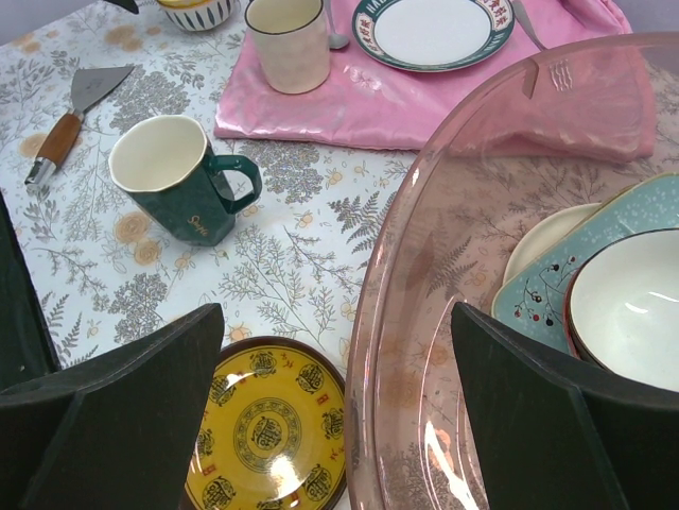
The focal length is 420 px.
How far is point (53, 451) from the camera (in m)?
0.062
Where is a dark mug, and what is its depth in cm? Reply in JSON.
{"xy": [163, 164], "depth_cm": 34.6}
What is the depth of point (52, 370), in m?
0.380
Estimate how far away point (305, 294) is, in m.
0.388
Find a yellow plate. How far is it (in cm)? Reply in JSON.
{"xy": [270, 445], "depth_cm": 32.1}
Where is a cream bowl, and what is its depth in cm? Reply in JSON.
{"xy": [623, 298], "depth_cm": 26.6}
